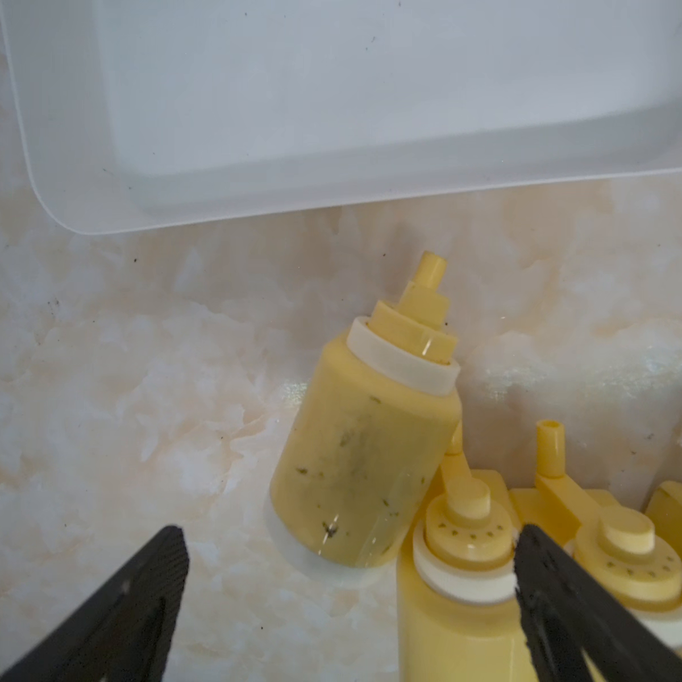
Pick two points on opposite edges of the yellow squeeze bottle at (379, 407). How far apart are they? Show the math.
Real size ≈ 4.2 cm
Edges: (313, 375), (450, 441)
Size in pixels = √((450 − 313)² + (441 − 375)²) = 152 px
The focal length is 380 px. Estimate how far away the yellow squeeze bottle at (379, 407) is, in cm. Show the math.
Distance = focal length × real size / size in pixels = 380 × 4.2 / 152 = 10.5 cm
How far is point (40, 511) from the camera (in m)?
0.233
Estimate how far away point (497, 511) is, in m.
0.121
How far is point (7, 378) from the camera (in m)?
0.222
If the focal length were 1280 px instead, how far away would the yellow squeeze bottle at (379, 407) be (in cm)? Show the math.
Distance = focal length × real size / size in pixels = 1280 × 4.2 / 152 = 35.4 cm
